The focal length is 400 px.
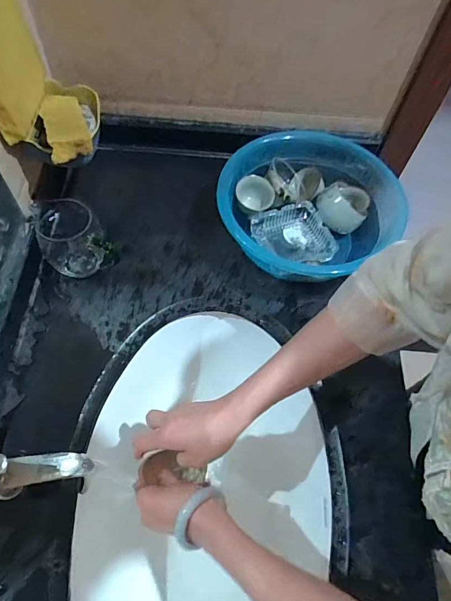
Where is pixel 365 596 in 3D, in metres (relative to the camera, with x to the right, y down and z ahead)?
(0.149, 0.318, 0.417)

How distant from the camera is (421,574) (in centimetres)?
42.4

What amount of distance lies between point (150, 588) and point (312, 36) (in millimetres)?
812

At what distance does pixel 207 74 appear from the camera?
25.30 inches

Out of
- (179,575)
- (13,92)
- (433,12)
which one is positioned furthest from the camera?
(433,12)

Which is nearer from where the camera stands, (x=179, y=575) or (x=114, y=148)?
(x=179, y=575)

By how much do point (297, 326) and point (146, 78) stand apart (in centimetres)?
44.8

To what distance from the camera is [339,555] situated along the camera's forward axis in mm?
445

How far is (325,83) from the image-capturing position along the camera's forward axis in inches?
27.54

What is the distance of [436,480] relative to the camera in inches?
13.59

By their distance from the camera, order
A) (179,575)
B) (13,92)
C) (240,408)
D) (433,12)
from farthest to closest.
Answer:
(433,12), (179,575), (13,92), (240,408)

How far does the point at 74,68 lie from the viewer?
62.6cm

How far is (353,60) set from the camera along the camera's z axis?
663 mm

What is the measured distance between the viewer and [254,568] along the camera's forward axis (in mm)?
350

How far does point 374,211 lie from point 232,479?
0.462 m

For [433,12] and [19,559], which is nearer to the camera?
[19,559]

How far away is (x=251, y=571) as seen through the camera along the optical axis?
0.349 m

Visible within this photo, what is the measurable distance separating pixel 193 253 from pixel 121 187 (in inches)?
6.72

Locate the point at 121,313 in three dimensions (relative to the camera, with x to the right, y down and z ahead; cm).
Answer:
(-15.1, 2.0, 57.2)

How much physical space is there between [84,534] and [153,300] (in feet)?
1.115

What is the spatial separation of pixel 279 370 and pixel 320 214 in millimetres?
308

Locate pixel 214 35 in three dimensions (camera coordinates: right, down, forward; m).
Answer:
(-0.018, -0.369, 0.592)

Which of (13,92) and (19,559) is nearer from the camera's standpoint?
(19,559)
